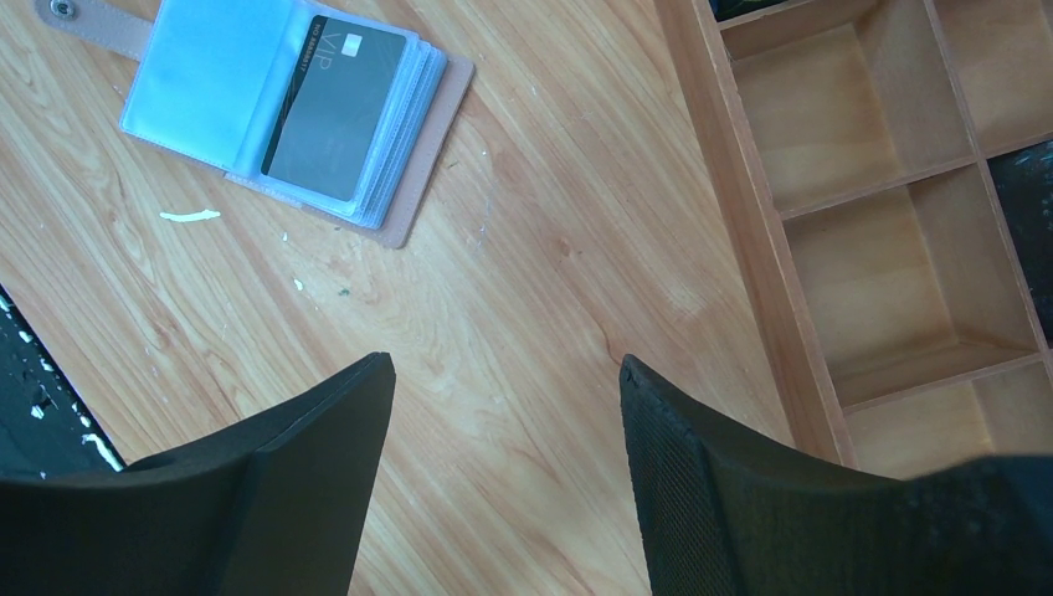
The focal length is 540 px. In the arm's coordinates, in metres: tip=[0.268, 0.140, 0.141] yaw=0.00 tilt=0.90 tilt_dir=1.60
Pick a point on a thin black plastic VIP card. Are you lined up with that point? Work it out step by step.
Thin black plastic VIP card: at (345, 71)
Going straight down, the gripper lands at: (520, 341)
Gap right in the image ≈ -0.086 m
Gap up in the image ≈ 0.133 m
Image right, in the arm's axes = (cos(yaw), sin(yaw)) = (cos(0.00), sin(0.00)) = (1.000, 0.000)
Image up, in the arm's axes = (-sin(yaw), cos(yaw)) = (0.000, 1.000)
Move = gap right * image right + gap up * image up = -0.086 * (1.000, 0.000) + 0.133 * (0.000, 1.000) = (-0.086, 0.133) m
Goal = tip + move = (0.268, 0.140) + (-0.086, 0.133) = (0.182, 0.273) m
Distance to move = sqrt((-0.086)^2 + 0.133^2) = 0.158 m
Lined up (within 0.02 m)? 0.158 >= 0.02, so no
